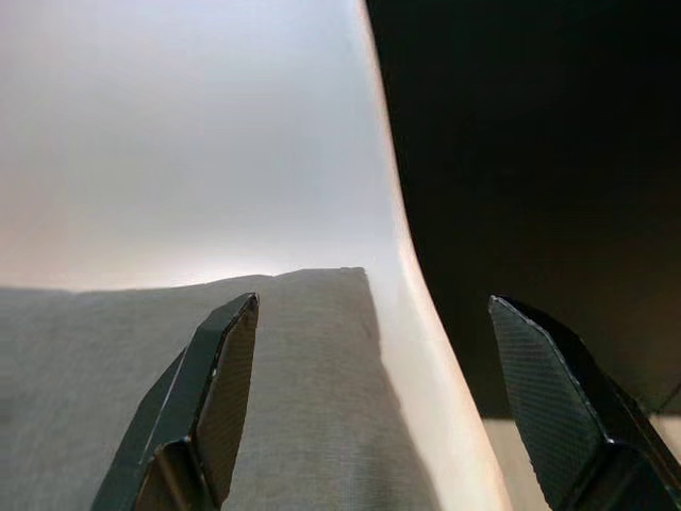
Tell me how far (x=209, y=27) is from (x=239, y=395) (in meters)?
0.331

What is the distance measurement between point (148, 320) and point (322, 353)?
126 mm

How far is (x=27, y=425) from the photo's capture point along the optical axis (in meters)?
0.229

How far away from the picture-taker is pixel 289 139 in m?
0.383

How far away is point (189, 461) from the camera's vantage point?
6.9cm

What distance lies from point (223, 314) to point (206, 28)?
12.48 inches

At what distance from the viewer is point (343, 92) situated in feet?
1.189

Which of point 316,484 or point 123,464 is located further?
point 316,484

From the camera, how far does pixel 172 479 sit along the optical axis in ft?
0.221

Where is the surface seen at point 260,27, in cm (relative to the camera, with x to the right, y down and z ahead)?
(-6.3, -17.8, 34.1)

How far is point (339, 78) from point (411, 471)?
29.5 cm

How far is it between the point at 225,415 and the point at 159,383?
1.4 centimetres

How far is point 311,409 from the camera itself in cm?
24.8

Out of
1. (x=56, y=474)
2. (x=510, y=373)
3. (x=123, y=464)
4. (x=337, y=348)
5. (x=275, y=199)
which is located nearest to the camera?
(x=123, y=464)

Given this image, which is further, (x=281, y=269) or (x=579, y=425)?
(x=281, y=269)

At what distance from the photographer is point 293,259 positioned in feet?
1.383

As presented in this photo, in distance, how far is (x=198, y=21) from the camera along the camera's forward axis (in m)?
0.335

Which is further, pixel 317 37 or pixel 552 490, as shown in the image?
pixel 317 37

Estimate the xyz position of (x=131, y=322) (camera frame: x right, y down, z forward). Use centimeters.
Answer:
(-14.5, 5.0, 30.0)

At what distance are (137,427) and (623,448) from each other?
0.076 m

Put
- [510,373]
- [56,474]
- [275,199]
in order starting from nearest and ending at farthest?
[510,373]
[56,474]
[275,199]

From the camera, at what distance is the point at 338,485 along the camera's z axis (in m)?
0.217

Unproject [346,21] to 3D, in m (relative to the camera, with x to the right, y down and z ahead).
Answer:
(0.006, -0.180, 0.337)
